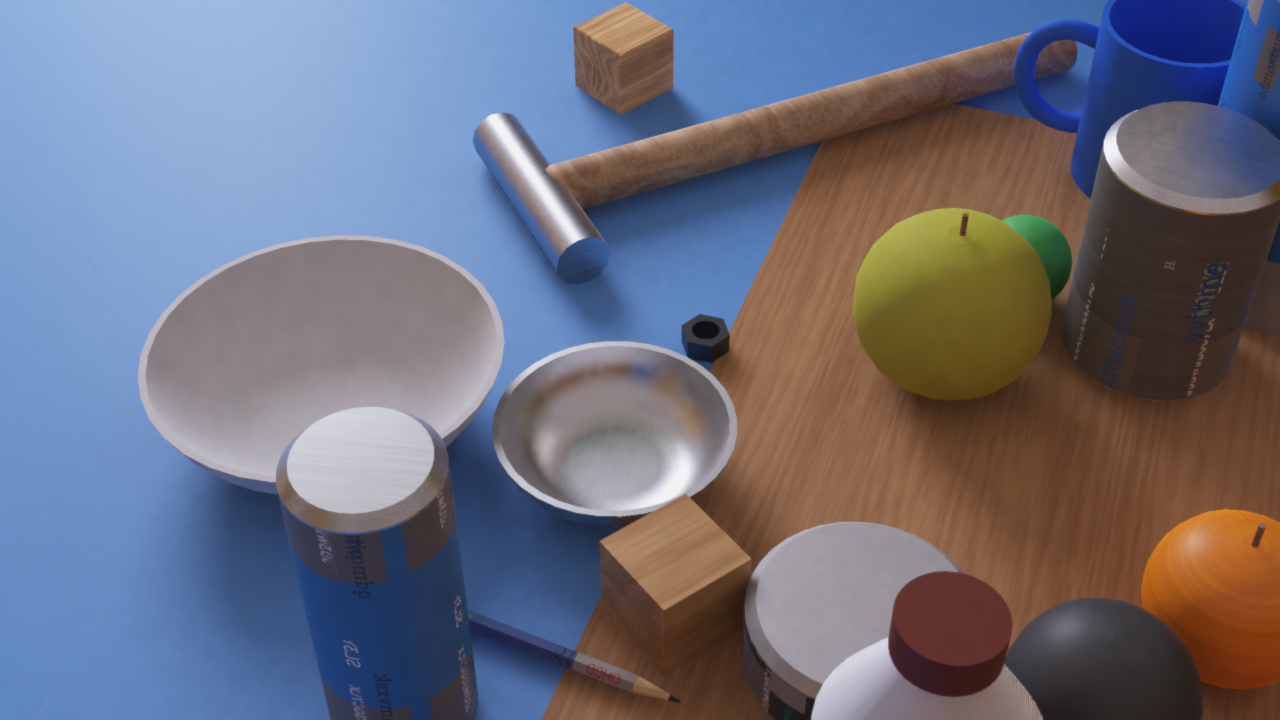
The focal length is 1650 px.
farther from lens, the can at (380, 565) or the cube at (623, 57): The cube
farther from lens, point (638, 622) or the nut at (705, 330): The nut at (705, 330)
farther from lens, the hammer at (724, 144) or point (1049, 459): The hammer at (724, 144)
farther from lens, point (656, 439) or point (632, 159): Point (632, 159)
